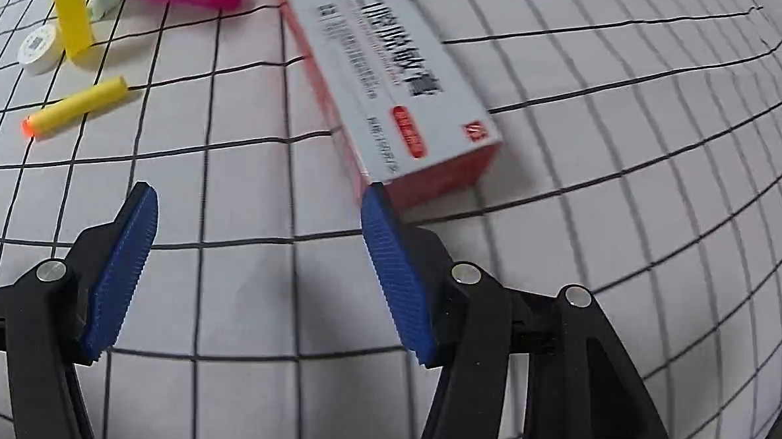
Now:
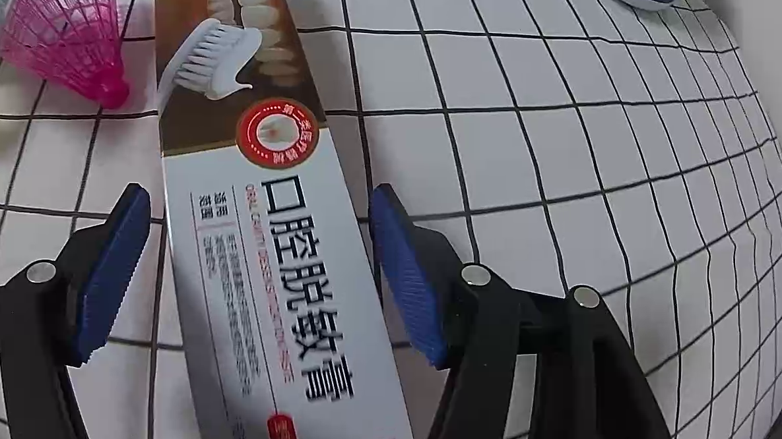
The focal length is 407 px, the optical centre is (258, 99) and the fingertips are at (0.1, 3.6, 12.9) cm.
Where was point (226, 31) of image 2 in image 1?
out of view
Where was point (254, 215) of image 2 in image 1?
[353, 11]
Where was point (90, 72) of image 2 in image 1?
out of view
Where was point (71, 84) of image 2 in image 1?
[193, 0]
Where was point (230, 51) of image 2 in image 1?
out of view
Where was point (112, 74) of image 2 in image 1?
out of view
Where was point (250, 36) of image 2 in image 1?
out of view
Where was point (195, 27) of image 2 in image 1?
out of view
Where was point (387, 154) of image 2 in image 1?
[428, 10]
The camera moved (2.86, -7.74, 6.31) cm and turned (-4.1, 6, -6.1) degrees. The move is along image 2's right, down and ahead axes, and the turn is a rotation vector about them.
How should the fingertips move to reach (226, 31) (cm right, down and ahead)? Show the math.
Same point in image 1: out of view, so can't triangulate
Estimated depth ≈ 14.3 cm
Right of the camera = (x - centre x) · depth / focal length = (226 - 258) · 14.3 / 407 = -1.1 cm
Down from the camera = (y - centre y) · depth / focal length = (31 - 99) · 14.3 / 407 = -2.4 cm
From the fingertips = (right, down, depth) - fingertips = (-1.1, -2.4, 14.3) - (0.1, 3.6, 12.9) = (-1.2, -6.0, 1.4) cm
Between the fingers? no
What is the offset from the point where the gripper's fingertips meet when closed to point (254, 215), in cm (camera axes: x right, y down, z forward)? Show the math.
Same point in image 1: (353, 11)
Lens distortion: small
With the camera's turn undone = (353, 11) rotated by (4.1, -6, 6.1) degrees = (321, -9)
Disparity in y = -9 - 215 = -224 px
Pixels from centre = -9 - 99 = -108 px
Depth = (focal length · move down - pixels from centre · move ahead) / disparity = (407 · (-7.74) - (-108) · 6.31) / (-224) = (-3150.18 - (-681.48)) / (-224) = -2468.7 / (-224) = 11.0 cm
Right of the camera = (x - centre x) · depth / focal length = (254 - 258) · 11.0 / 407 = -0.1 cm
Down from the camera = (y - centre y) · depth / focal length = (215 - 99) · 11.0 / 407 = 3.1 cm
From the fingertips = (right, down, depth) - fingertips = (-0.1, 3.1, 11.0) - (0.1, 3.6, 12.9) = (-0.2, -0.5, -1.9) cm
Between the fingers? yes
